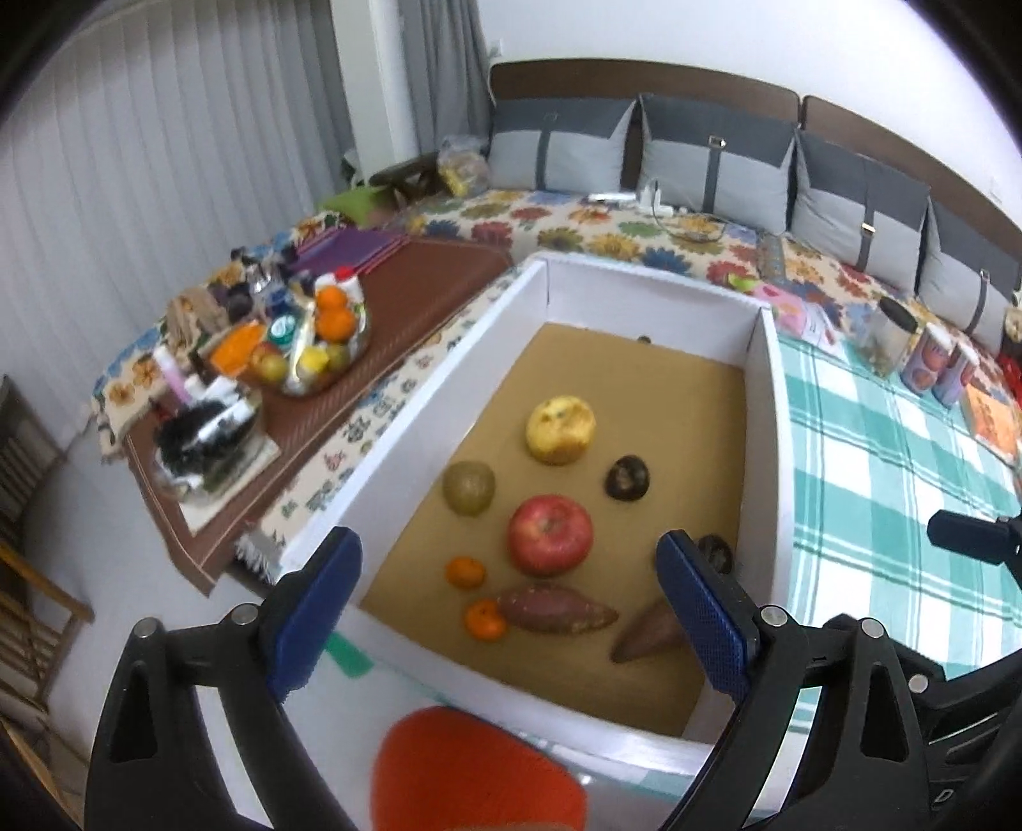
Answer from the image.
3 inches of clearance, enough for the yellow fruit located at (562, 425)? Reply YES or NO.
YES
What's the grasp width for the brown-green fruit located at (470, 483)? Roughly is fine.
roughly 2 inches
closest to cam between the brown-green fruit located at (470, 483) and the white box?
The brown-green fruit is closer.
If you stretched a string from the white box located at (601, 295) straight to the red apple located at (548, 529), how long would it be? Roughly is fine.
About 13 inches, straight-line.
